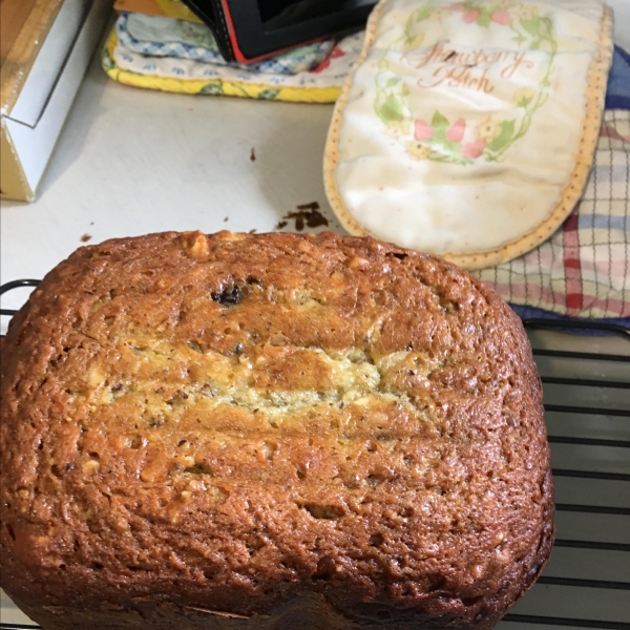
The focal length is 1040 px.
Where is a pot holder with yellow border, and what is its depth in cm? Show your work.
Location: (230, 75)
Edge pixels: (104, 68), (345, 77)
Apparent size = sqrt((345 - 104)**2 + (77 - 68)**2) = 241 px
Physical size ~ 17.5 cm
Depth = focal length * physical size / apparent size = 1040 * 17.5 / 241 = 75.5 cm
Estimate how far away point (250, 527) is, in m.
0.496
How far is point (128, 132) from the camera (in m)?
0.742
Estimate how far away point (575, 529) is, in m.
0.605
